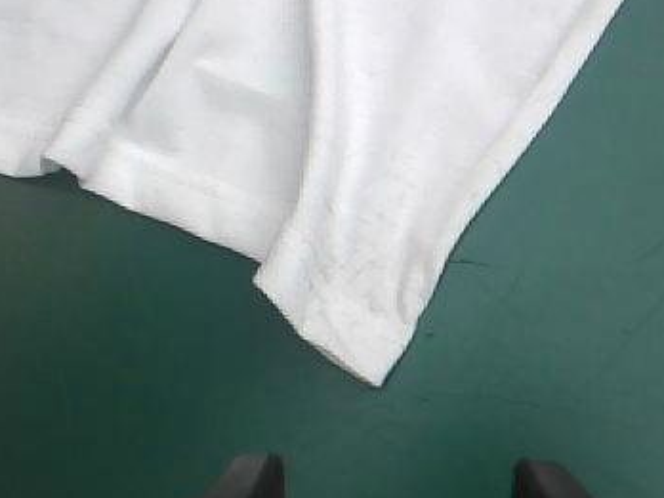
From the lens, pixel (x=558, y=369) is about 0.292 m away.
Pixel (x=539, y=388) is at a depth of 0.292 m.
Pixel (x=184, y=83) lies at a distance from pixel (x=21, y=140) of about 0.063 m.
